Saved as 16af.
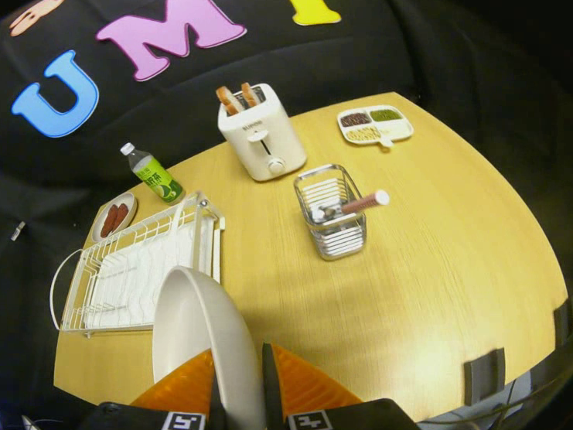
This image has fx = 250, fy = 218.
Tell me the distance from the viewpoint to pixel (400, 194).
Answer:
~392 mm
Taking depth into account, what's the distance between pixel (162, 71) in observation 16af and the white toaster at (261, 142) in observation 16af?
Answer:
~439 mm
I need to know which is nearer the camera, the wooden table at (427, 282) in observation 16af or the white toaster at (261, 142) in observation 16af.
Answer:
the wooden table
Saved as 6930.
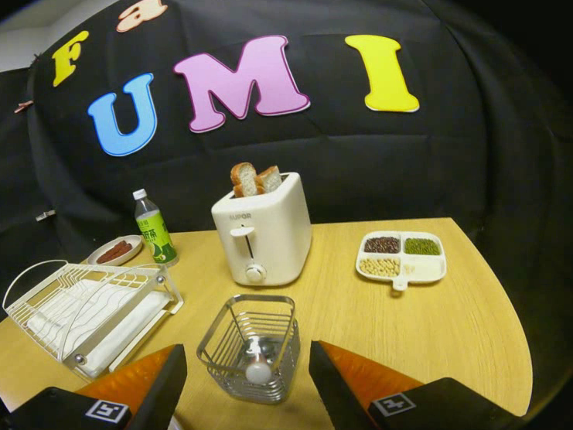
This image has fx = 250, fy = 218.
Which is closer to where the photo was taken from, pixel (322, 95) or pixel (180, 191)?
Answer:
pixel (322, 95)
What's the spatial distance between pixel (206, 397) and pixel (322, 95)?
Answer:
~729 mm
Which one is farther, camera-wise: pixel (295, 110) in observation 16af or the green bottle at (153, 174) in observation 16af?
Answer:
pixel (295, 110) in observation 16af
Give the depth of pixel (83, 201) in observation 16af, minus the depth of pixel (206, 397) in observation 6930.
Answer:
591 mm
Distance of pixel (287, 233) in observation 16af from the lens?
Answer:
~414 mm
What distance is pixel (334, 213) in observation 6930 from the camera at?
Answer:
~710 mm
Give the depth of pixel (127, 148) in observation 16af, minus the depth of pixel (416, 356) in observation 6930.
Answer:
236 mm
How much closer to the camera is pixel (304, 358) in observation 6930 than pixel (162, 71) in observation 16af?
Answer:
282 mm
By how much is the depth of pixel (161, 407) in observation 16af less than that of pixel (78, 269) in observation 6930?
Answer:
406 mm
